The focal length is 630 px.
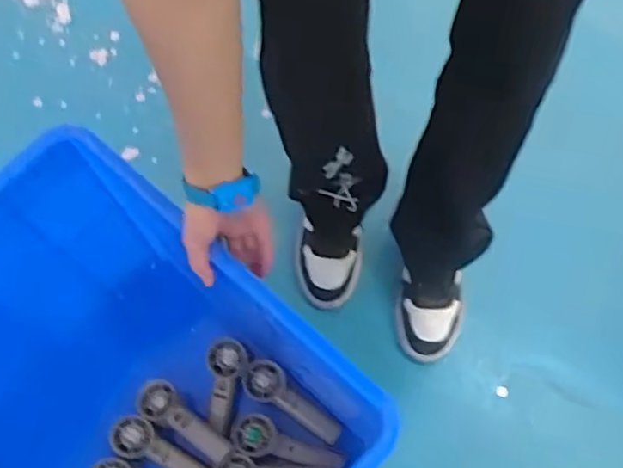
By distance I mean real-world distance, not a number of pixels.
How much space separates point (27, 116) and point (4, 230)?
405 mm

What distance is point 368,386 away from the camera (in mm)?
567

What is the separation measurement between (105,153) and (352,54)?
0.28 m

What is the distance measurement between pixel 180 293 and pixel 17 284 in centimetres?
24.3

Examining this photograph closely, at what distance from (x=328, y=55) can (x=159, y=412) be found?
0.52 meters

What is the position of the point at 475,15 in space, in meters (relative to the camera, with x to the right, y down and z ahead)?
(0.158, -0.203, 0.624)

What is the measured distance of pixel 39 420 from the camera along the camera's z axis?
84.1 cm

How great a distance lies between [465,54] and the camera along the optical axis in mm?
664

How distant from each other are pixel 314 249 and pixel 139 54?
489 mm

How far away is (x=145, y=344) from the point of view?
954mm

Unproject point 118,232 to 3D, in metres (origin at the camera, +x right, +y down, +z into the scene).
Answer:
(-0.266, 0.004, 0.897)

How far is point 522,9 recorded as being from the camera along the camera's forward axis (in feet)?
1.91

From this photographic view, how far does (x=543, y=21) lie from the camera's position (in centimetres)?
57.4

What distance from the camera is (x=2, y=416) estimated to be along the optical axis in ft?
2.63

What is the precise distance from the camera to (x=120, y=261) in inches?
36.31

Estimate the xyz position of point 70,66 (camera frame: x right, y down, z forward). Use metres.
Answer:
(-0.413, -0.277, 1.162)

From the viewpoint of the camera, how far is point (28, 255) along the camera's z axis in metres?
0.82
